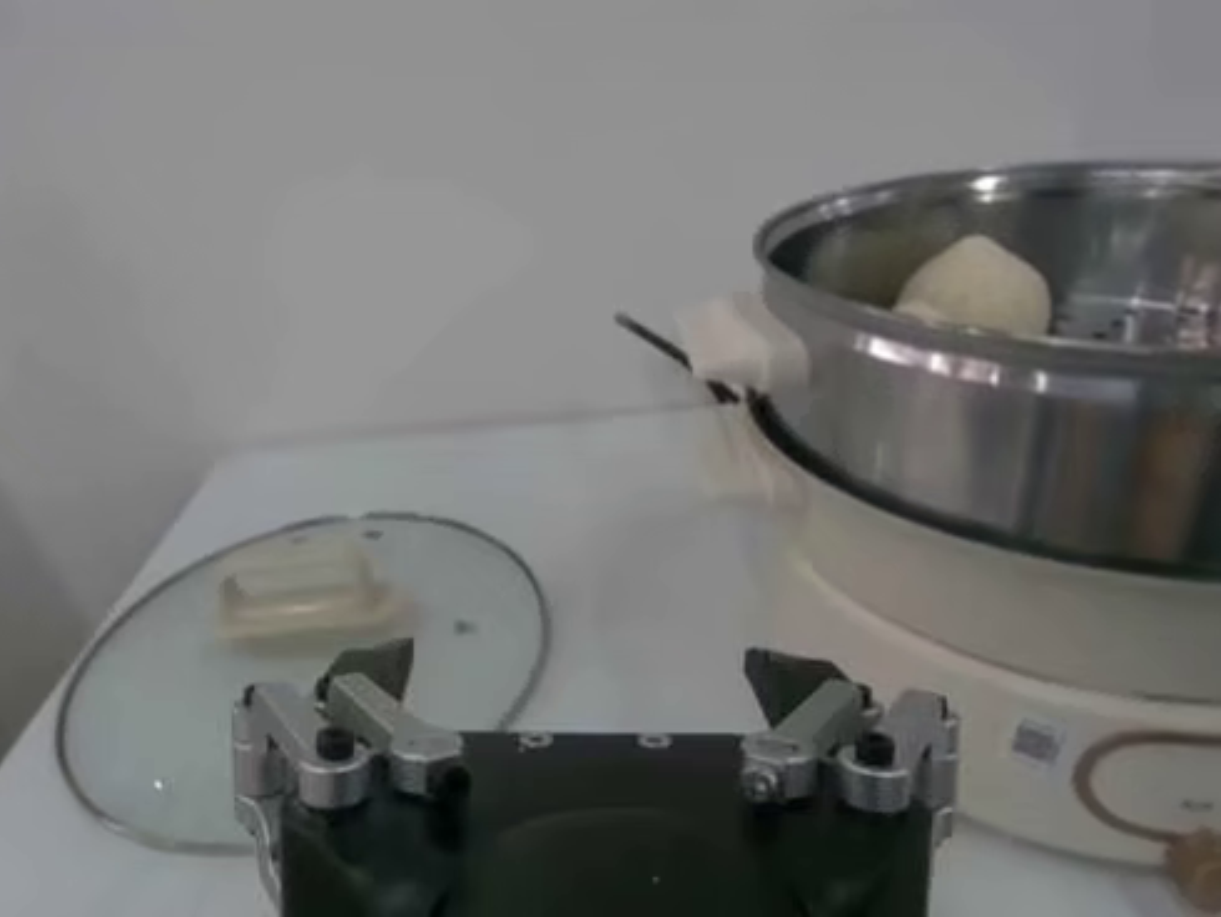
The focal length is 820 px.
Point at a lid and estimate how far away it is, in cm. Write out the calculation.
Location: (337, 584)
Edge pixels: (67, 782), (522, 561)
Size in the image = √((522 − 67)² + (782 − 561)²) = 506 px
Physical size ≈ 28.5 cm
Depth = focal length × physical size / size in the image = 820 × 28.5 / 506 = 46.2 cm
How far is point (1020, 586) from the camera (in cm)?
27.5
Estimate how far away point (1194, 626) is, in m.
0.254
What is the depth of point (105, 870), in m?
0.378
